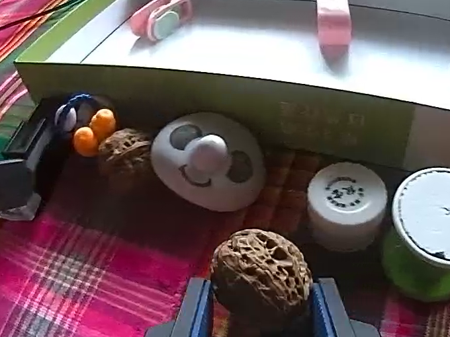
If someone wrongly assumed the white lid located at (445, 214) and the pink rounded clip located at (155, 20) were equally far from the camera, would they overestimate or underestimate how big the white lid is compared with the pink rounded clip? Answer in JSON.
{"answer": "overestimate"}

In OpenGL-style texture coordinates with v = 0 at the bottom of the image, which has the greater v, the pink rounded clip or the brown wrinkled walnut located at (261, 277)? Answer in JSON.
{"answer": "the pink rounded clip"}

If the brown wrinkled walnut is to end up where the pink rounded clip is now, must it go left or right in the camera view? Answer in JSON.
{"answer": "left"}

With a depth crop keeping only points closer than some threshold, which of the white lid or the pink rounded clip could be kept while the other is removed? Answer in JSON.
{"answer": "the white lid"}

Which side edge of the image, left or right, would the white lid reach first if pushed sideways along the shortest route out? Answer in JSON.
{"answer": "right"}

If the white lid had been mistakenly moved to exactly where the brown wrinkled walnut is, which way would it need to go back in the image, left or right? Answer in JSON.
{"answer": "right"}

